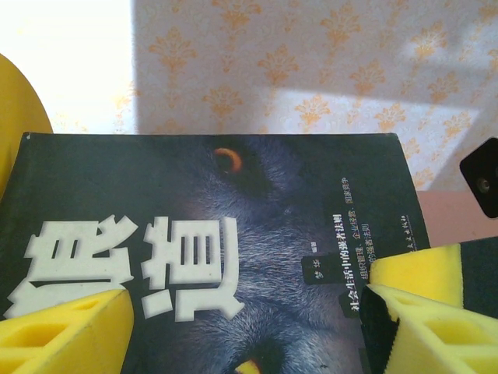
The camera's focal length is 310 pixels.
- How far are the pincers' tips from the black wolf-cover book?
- 6.6 centimetres.
